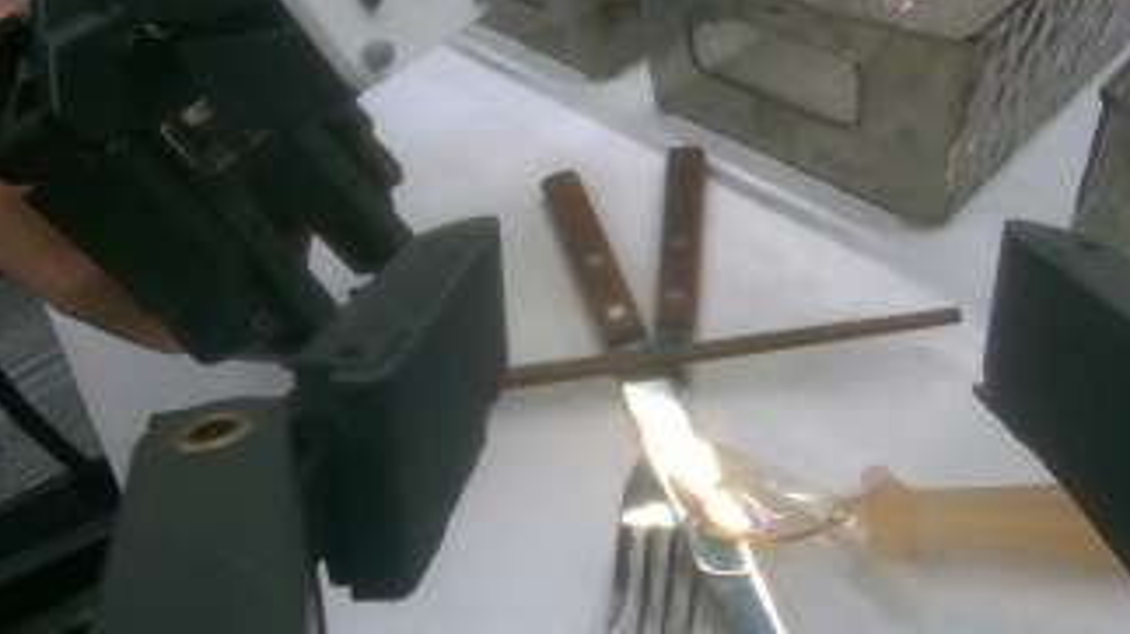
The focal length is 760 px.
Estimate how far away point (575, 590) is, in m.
0.19
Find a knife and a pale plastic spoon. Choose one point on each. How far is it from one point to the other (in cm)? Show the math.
Knife: pixel (732, 579), depth ≈ 18.7 cm
Pale plastic spoon: pixel (753, 502), depth ≈ 20.1 cm
Gap in the image plane ≈ 1.5 cm
Depth gap = 20.1 − 18.7 = 1.4 cm
Straight-line distance = √(gap in the image plane² + depth gap²) = √(1.5² + 1.4²) = 2.1 cm
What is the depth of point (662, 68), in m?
0.34
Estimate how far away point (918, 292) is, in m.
0.26
